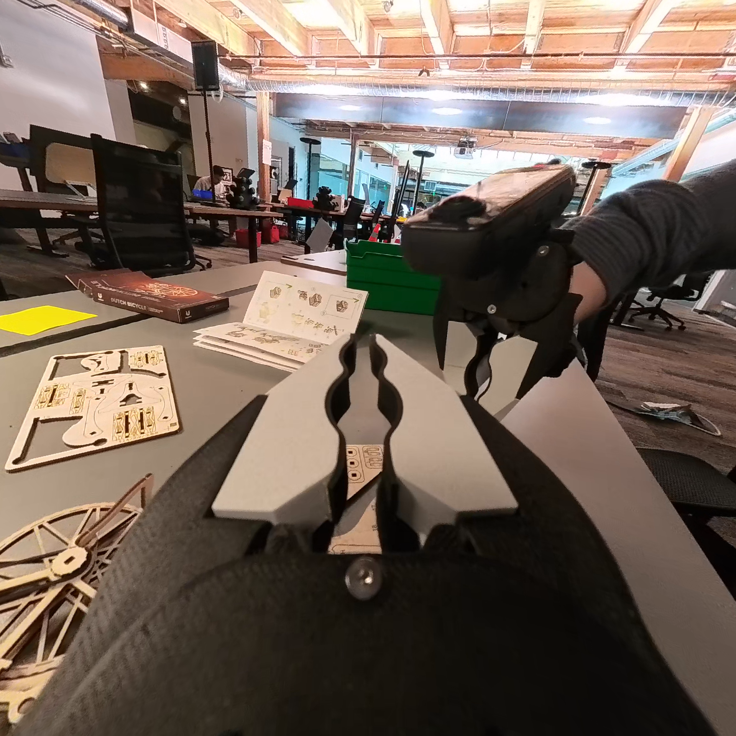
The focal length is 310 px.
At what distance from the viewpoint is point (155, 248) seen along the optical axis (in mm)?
1884

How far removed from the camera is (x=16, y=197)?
1.558 meters

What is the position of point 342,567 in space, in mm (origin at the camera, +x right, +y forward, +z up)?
(-4, 51, -33)

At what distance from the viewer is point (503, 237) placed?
12.8cm

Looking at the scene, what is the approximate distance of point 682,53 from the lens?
3734 millimetres

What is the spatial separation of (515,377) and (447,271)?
0.350ft

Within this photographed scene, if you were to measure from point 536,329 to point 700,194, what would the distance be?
0.143 meters

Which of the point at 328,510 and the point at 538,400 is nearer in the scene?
the point at 328,510

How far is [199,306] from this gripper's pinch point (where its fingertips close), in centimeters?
37.6

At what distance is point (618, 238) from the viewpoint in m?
0.201

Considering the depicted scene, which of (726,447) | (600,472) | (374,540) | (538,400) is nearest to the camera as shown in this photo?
(374,540)

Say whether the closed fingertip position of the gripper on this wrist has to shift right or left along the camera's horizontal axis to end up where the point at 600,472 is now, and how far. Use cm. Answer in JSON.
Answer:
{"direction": "right", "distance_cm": 19.0}

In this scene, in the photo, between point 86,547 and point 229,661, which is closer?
point 229,661

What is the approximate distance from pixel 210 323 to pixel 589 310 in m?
0.428

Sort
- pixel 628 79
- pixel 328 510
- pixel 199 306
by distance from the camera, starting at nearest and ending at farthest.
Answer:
pixel 328 510 → pixel 199 306 → pixel 628 79

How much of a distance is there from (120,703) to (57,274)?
390.0 cm

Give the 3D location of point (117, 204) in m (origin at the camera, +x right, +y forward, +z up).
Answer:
(-1.332, 1.644, 0.868)

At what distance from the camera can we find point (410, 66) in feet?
15.869

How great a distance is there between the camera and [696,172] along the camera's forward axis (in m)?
4.728

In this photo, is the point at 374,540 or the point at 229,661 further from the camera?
the point at 374,540

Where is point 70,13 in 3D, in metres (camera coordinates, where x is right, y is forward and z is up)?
(-4.055, 4.207, 4.833)

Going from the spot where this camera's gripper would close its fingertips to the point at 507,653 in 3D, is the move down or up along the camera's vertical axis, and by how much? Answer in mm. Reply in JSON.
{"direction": "down", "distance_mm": 54}

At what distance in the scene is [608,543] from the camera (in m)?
0.193

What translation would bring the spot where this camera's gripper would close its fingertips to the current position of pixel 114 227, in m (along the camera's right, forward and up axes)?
(-1.377, 1.527, 0.751)

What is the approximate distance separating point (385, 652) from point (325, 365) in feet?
0.262

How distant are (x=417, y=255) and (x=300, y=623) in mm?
131

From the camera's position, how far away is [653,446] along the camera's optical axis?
5.067 feet
